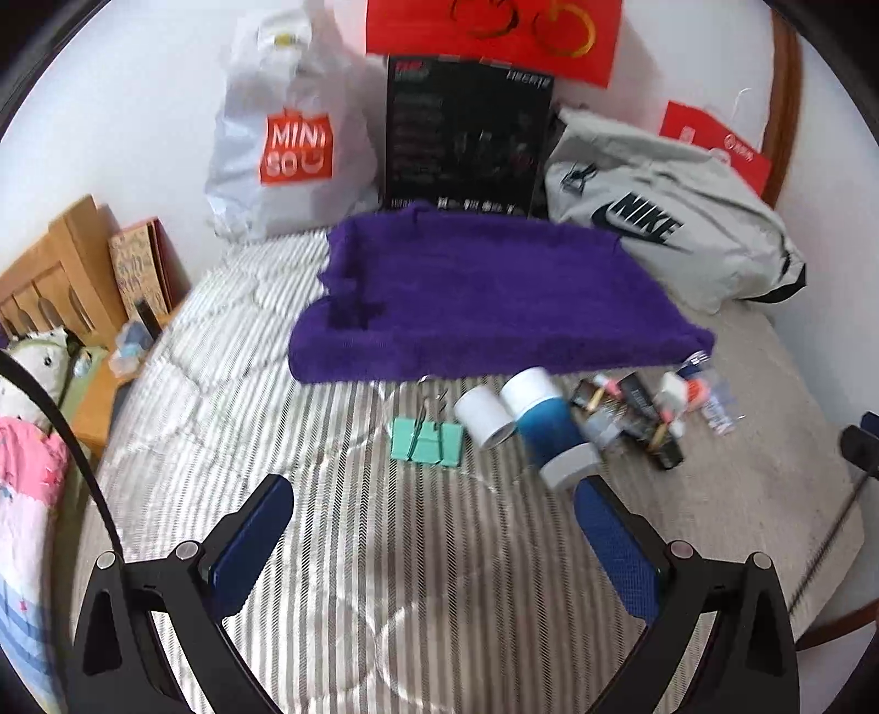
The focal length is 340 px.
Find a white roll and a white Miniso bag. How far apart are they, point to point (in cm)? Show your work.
White roll: pixel (484, 415), depth ≈ 20.0 cm
White Miniso bag: pixel (286, 132), depth ≈ 26.2 cm
Difference in the image plane ≈ 34.3 cm
Depth difference = 26.2 - 20.0 = 6.2 cm
Straight-line distance = √(difference in the image plane² + depth difference²) = √(34.3² + 6.2²) = 34.9 cm
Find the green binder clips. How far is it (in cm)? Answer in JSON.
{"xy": [426, 442], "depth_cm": 20.0}
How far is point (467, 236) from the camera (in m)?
0.361
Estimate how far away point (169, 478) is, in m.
0.174
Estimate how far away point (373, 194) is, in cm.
40.5
